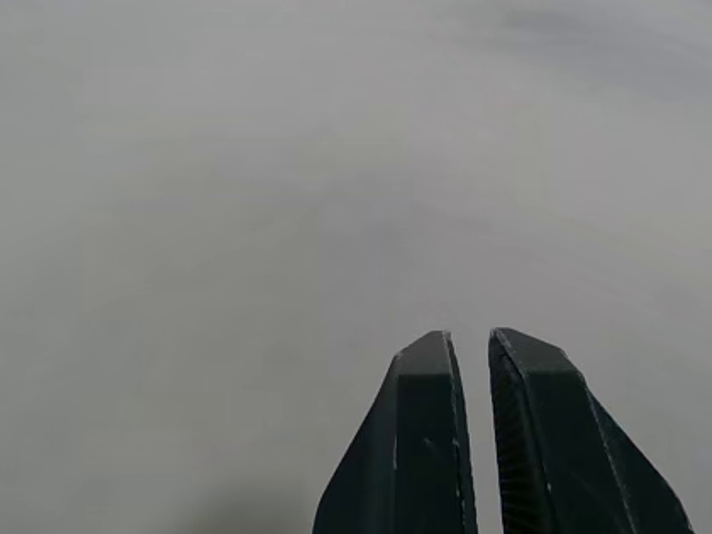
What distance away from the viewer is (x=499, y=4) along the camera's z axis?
29.7 cm

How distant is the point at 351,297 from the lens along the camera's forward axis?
16.3cm

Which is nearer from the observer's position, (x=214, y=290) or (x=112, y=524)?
(x=112, y=524)

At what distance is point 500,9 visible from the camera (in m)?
0.292

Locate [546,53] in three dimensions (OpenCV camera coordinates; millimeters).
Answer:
(75, -84, 263)

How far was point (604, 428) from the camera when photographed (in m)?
0.070

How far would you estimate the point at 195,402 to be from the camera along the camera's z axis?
0.138m

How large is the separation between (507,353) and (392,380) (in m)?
0.016

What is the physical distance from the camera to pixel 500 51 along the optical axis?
0.262 metres

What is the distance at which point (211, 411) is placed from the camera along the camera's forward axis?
0.137m

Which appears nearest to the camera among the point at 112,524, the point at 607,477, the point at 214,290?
the point at 607,477

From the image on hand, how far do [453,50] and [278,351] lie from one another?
16.1cm

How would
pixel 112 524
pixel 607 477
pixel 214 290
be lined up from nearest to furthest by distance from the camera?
pixel 607 477
pixel 112 524
pixel 214 290

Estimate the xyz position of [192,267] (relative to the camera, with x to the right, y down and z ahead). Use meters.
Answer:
(-0.040, 0.000, 0.168)

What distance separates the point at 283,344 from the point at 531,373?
0.083m

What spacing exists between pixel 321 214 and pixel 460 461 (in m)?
0.127

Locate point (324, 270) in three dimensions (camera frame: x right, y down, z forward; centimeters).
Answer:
(-0.8, 0.1, 17.0)

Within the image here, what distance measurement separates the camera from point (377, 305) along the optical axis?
162 mm

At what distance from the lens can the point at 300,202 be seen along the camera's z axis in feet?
0.620

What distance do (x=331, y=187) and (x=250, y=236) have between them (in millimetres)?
31

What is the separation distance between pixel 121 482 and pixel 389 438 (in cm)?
7.6

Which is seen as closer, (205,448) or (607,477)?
(607,477)

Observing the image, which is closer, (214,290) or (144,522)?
(144,522)
